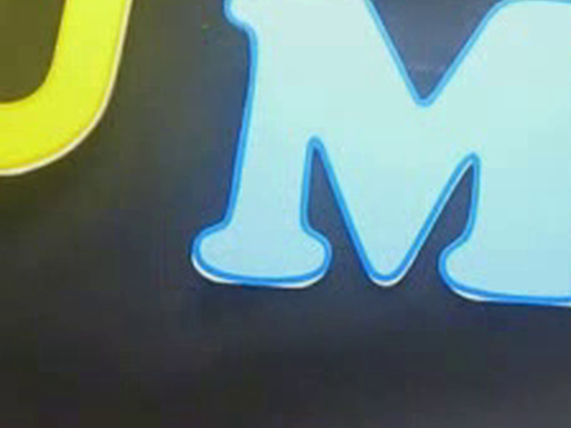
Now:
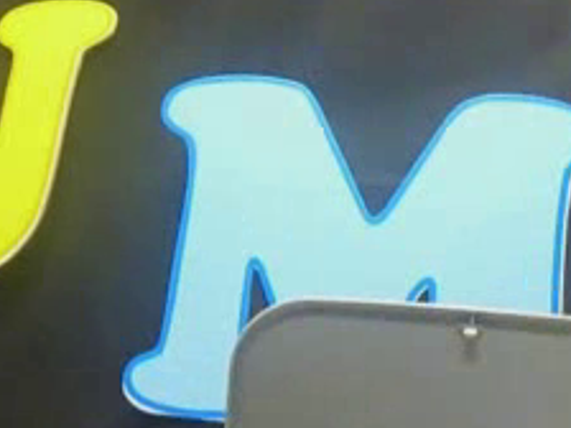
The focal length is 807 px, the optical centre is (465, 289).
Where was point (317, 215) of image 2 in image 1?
[372, 98]
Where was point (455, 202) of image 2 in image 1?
[495, 88]
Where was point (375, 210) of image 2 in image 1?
[425, 94]
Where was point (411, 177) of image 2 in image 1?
[456, 65]
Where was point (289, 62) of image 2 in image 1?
out of view
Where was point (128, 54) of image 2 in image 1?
out of view
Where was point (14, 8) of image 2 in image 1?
out of view
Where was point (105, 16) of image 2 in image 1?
out of view
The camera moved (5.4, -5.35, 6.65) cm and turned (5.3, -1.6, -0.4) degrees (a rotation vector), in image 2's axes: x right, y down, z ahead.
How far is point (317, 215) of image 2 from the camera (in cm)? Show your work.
Same point in image 1: (372, 98)
Lens distortion: too large to triangulate
Estimated depth ≈ 60.4 cm
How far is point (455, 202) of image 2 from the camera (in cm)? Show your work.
Same point in image 1: (495, 88)
Lens distortion: too large to triangulate
Estimated depth ≈ 61.1 cm
